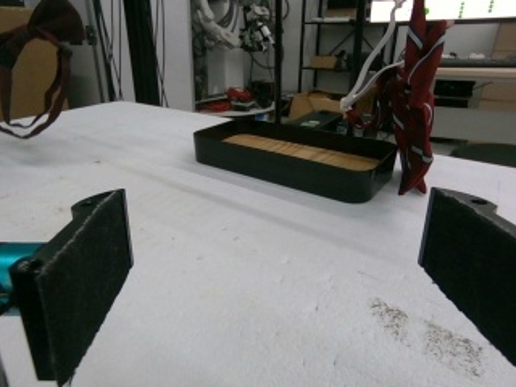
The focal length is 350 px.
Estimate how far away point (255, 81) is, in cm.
334.7
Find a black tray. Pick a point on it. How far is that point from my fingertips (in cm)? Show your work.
Where the fingertips would meet: pixel (266, 213), depth ≈ 11.2 cm
Black tray: pixel (349, 186), depth ≈ 28.8 cm
Ahead = object depth - fingertip depth = 28.8 - 11.2 = 17.6 cm
Right of the fingertips ≈ 8.2 cm
Down from the fingertips ≈ -1.2 cm
Distance = sqrt(ahead^2 + right^2 + down^2) = sqrt(17.6^2 + 8.2^2 + (-1.2)^2) = 19.5 cm
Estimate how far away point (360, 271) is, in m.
0.212
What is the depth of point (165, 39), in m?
2.299
